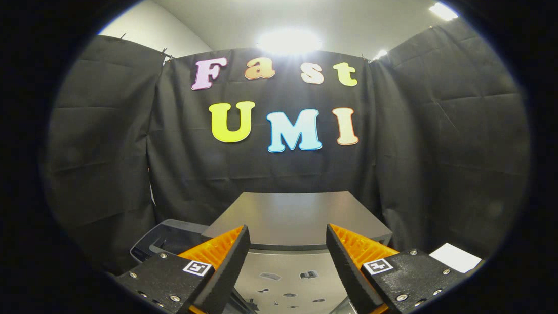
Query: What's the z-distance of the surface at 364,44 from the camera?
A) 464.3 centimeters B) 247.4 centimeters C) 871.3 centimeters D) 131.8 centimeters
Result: D) 131.8 centimeters
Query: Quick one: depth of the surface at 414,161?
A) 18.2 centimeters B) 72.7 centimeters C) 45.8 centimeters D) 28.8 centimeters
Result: B) 72.7 centimeters
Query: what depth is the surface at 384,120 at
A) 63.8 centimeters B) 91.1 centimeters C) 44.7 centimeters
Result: B) 91.1 centimeters
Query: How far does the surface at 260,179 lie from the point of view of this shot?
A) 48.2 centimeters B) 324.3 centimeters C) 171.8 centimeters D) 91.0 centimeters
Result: D) 91.0 centimeters
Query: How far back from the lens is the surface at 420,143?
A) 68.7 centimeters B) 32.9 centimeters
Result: A) 68.7 centimeters
